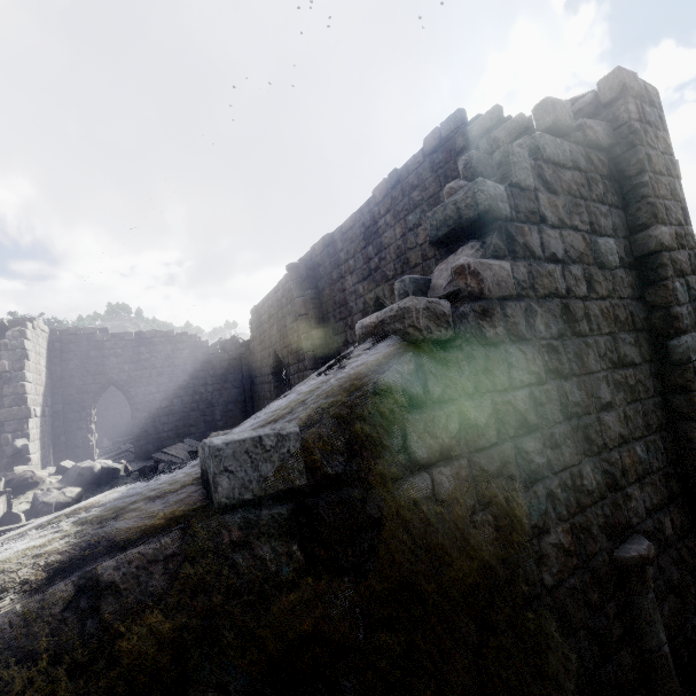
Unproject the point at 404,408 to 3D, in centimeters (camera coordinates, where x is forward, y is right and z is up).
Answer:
(260, 40, -43)

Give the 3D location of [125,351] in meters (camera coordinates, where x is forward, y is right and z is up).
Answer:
(18.86, -11.41, -0.19)

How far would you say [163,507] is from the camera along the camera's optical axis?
188 cm

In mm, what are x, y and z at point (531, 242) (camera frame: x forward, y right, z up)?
(3802, 1899, 1090)

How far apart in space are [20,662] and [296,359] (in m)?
14.0

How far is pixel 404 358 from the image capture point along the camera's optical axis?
2720 mm

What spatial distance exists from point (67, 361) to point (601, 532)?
21197mm

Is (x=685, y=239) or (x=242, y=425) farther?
(x=685, y=239)

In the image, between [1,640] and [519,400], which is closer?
[1,640]

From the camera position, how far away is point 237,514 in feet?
6.42

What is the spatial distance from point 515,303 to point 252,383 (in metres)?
18.9

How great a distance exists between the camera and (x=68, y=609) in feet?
5.03

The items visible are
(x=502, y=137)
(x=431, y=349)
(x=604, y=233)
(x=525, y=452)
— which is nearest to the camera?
(x=431, y=349)

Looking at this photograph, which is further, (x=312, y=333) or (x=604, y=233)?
(x=312, y=333)

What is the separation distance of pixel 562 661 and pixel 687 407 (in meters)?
3.53

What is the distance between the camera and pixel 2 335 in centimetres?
1663

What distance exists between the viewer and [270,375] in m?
18.3

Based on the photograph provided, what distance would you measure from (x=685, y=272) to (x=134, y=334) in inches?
835

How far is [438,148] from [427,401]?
7.09 meters

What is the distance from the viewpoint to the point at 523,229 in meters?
3.77

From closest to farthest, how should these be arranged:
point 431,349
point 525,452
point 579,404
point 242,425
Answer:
point 242,425 < point 431,349 < point 525,452 < point 579,404

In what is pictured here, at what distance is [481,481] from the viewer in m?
2.85

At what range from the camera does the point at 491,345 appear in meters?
3.23
